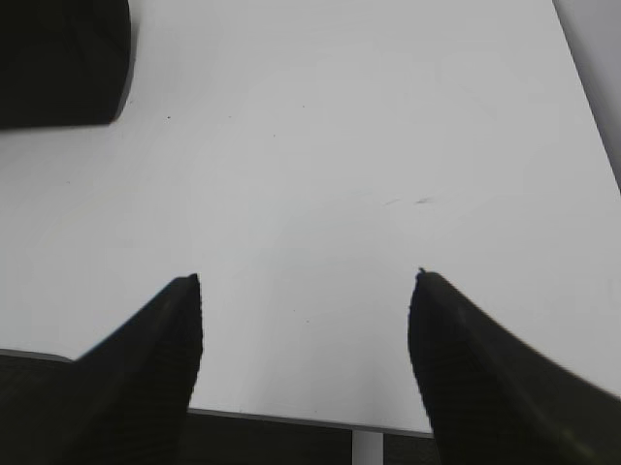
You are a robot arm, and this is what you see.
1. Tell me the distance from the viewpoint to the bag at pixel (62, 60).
389 millimetres.
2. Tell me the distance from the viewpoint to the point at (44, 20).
361 millimetres.
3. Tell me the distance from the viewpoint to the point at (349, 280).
375 millimetres.
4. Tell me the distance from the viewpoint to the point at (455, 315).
95 millimetres.
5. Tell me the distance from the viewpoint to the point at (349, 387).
333 millimetres.
